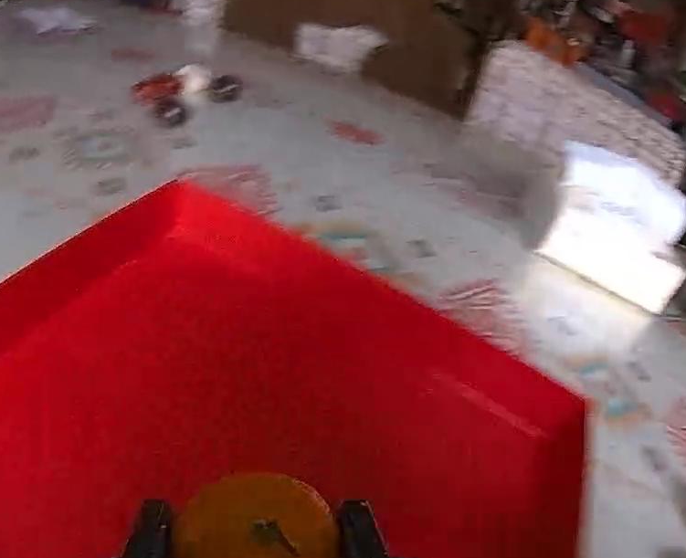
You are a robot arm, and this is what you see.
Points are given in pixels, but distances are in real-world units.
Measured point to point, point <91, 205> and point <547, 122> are 79.5 cm apart.
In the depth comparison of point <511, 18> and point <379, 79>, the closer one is point <379, 79>.
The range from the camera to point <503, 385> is 25.8 cm.
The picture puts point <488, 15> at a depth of 286.8 cm.
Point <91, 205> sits 29.1 cm from the camera.
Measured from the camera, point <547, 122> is 88.1 cm away.
